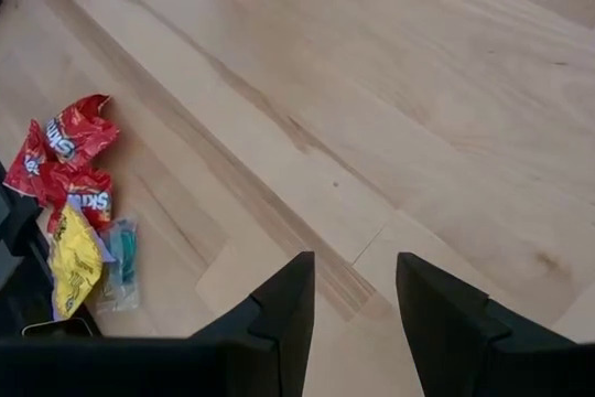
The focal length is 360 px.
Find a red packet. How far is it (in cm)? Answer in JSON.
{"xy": [80, 132], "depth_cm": 29.5}
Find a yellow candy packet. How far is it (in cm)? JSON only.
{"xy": [80, 254], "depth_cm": 27.6}
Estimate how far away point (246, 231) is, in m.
0.252
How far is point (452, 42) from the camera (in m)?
0.220
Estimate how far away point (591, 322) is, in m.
0.171
